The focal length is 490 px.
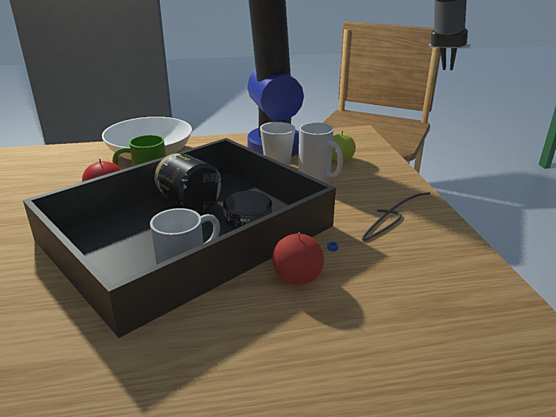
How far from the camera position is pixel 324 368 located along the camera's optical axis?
1.877 ft

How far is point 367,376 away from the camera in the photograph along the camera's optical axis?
56.2 cm

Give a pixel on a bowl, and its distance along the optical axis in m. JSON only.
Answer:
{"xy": [148, 126], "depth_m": 1.171}

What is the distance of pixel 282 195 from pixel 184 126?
36.5 centimetres

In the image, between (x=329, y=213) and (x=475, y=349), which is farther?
(x=329, y=213)

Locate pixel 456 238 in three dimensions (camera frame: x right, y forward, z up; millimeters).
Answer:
(299, 816, -49)

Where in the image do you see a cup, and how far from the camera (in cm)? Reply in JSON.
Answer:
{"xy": [278, 142], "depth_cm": 99.0}

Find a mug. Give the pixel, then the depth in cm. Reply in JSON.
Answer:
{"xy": [177, 224], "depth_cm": 73.6}

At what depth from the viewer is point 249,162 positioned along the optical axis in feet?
3.133

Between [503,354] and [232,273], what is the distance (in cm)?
37.0

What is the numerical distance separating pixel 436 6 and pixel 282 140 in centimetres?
48.6

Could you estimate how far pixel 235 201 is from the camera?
2.770 feet

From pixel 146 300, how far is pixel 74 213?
0.292 metres

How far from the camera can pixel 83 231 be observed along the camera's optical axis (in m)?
0.823

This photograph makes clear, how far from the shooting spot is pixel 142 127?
1167 mm

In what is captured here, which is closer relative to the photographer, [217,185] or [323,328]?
[323,328]

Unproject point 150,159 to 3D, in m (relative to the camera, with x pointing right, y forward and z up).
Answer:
(-0.244, 0.933, 0.094)

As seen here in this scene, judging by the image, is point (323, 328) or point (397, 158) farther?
point (397, 158)

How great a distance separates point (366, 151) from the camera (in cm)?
113.6

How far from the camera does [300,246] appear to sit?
0.673 metres
